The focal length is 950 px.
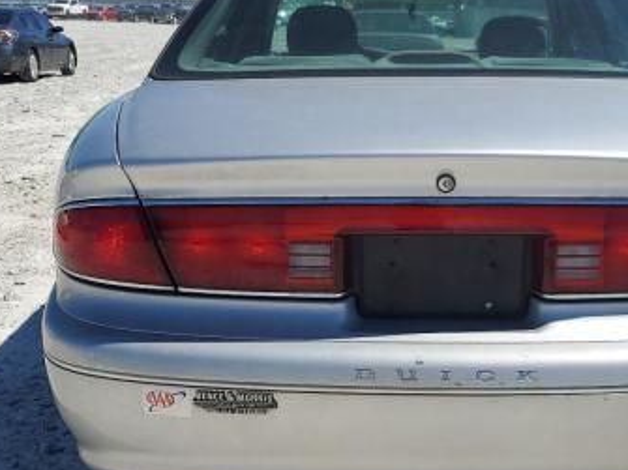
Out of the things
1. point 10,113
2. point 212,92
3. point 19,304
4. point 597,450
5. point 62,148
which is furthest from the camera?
point 10,113

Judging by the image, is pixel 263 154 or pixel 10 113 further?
pixel 10 113

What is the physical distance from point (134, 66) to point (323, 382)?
2134 cm

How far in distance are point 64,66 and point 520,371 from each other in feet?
60.8

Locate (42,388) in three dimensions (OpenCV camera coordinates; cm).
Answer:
(-101, 58, 365)

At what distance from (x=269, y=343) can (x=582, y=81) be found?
110cm

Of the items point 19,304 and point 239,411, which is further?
point 19,304

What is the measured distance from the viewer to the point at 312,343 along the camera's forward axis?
1.91 metres

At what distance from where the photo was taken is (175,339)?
1976mm

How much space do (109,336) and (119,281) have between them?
0.39 feet

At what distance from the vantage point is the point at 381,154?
189 centimetres

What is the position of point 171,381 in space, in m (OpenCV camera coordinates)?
(-0.29, 0.30, 1.96)

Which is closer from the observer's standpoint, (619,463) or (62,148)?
(619,463)

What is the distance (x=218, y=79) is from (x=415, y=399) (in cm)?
113

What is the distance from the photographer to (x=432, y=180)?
1.89 metres

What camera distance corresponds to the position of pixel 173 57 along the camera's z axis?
2.88m

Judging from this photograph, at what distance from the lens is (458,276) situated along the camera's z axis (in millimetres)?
1950

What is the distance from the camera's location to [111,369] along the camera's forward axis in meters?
2.01

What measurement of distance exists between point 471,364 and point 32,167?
723 cm

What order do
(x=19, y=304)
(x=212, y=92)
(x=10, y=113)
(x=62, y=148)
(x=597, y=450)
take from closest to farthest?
(x=597, y=450) < (x=212, y=92) < (x=19, y=304) < (x=62, y=148) < (x=10, y=113)

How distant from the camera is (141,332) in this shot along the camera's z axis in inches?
79.4

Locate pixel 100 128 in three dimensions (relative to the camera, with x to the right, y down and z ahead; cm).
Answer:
(-49, -25, 229)

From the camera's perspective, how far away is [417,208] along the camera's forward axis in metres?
1.91
